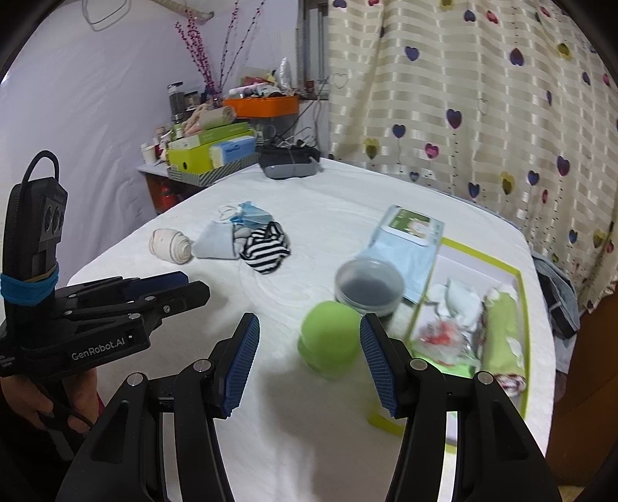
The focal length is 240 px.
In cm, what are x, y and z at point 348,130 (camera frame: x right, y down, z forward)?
(13.0, -40.4, 66.5)

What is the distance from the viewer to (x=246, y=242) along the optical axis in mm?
314

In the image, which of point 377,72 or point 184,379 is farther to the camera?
point 377,72

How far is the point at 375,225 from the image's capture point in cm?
40.6

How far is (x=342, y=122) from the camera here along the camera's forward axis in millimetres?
646

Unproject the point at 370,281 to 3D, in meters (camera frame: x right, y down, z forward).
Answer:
(0.062, 0.022, 0.225)

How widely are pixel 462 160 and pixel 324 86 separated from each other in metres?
0.585

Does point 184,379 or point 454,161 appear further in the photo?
point 454,161

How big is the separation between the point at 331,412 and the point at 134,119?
1.315 m

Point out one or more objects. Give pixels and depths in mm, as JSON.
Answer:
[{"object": "green jar", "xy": [328, 340], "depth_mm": 176}, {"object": "bedspread", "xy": [309, 216], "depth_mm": 427}]

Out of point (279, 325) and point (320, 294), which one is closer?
point (279, 325)

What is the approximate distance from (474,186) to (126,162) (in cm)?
144.9

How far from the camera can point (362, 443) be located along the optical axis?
0.504 ft

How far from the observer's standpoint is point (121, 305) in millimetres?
109

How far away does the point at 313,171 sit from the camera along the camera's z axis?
588 millimetres

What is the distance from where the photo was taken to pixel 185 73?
2.701 ft

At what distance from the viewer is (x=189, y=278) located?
1.006 feet

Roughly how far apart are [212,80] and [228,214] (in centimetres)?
96.8
